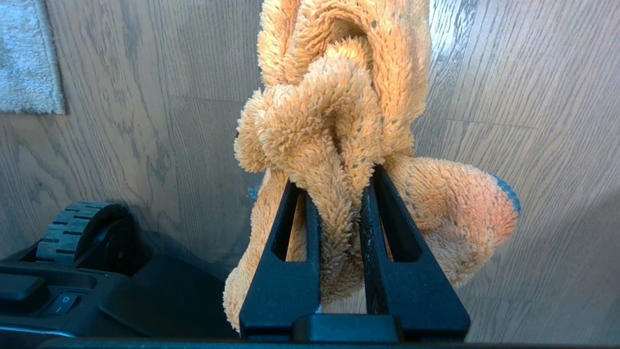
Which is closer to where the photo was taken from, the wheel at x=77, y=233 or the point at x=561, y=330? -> the wheel at x=77, y=233
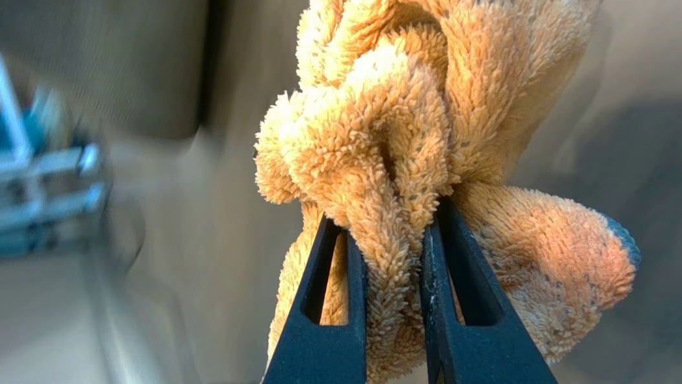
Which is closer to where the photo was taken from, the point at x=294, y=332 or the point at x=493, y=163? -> the point at x=294, y=332
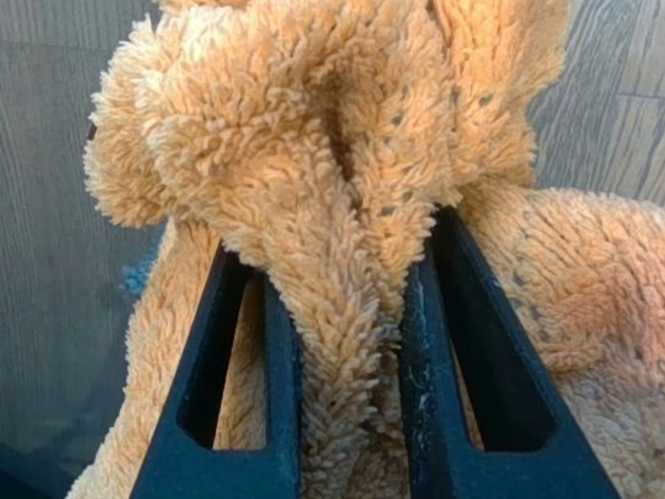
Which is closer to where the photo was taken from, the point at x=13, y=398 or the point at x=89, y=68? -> the point at x=89, y=68
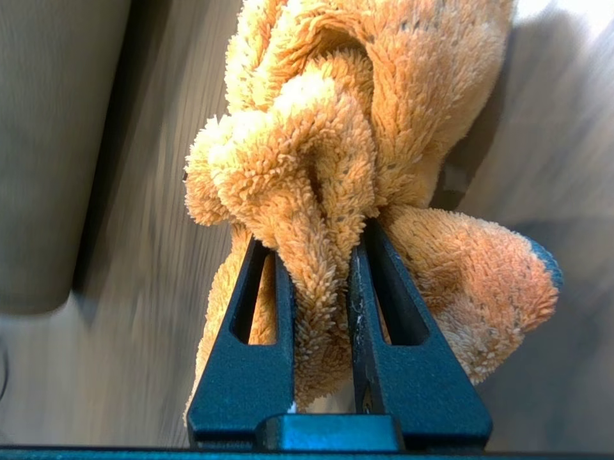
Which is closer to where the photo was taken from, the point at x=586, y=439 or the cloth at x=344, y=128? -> the cloth at x=344, y=128
